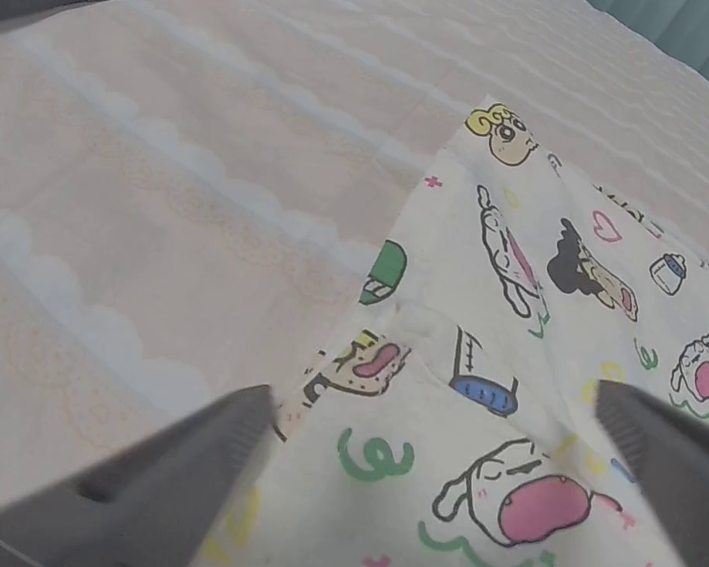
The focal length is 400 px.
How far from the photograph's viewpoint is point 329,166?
185mm

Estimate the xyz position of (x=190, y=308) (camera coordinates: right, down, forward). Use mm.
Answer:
(-55, 10, 134)

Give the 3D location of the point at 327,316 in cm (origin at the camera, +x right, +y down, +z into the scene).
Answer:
(-1.0, 1.2, 14.4)

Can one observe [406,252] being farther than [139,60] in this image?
No

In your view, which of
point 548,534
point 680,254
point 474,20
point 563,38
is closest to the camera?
point 548,534

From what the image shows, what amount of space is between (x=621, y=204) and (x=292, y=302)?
0.684 feet

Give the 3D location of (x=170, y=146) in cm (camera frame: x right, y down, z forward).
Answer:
(-8.5, -5.7, 16.8)

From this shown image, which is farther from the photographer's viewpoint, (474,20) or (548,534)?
(474,20)

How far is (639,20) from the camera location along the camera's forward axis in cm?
93.4

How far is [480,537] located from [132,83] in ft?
0.80

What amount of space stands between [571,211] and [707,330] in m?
0.12

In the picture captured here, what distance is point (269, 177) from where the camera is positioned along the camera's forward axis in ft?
0.57

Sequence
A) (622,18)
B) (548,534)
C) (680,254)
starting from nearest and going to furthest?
1. (548,534)
2. (680,254)
3. (622,18)

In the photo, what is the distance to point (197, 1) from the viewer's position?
0.24 meters

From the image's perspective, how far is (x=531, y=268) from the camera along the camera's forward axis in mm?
168

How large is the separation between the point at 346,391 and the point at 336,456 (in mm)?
21

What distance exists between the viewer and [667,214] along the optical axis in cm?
24.6

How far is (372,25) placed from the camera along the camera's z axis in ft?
0.93

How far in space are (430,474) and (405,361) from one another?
38mm

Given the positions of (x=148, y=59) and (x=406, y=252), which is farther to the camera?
(x=148, y=59)

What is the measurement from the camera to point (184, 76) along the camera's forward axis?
0.19 metres

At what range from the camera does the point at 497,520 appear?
0.375ft

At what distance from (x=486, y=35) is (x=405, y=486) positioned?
412 mm
